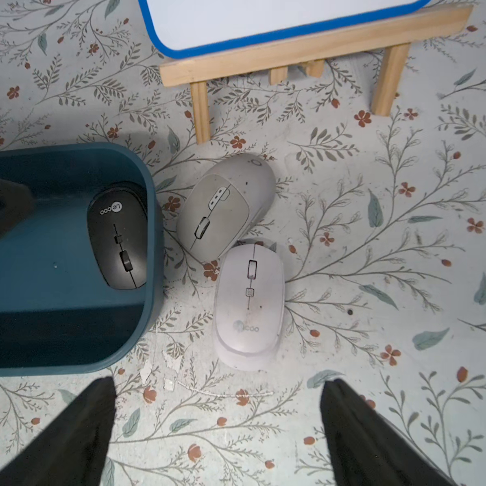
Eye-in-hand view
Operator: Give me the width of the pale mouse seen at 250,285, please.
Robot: 56 millimeters
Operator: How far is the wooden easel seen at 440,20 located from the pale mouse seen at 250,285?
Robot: 224 millimeters
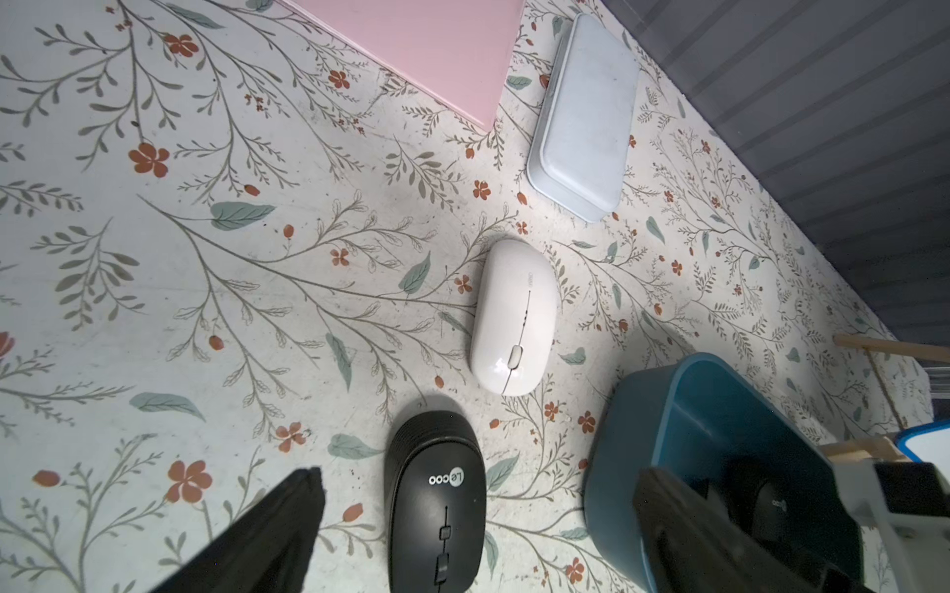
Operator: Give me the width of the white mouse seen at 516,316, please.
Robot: 58 millimeters
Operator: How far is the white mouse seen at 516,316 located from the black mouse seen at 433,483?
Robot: 108 millimeters
